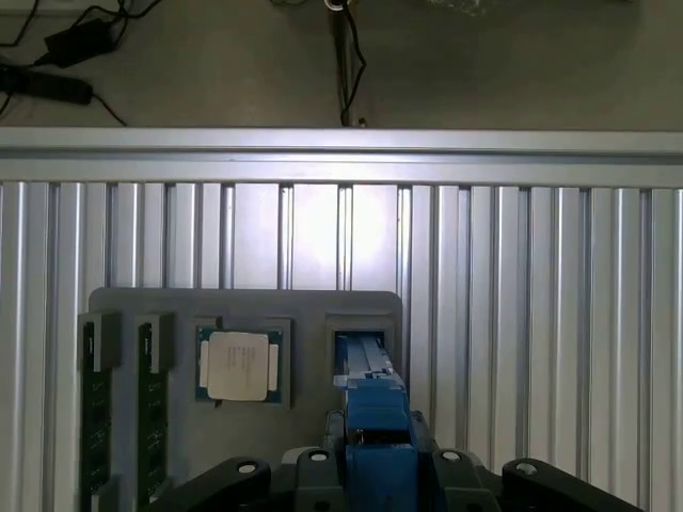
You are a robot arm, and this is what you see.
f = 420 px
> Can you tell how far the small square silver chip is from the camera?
259 millimeters
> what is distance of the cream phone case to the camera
cream phone case not found
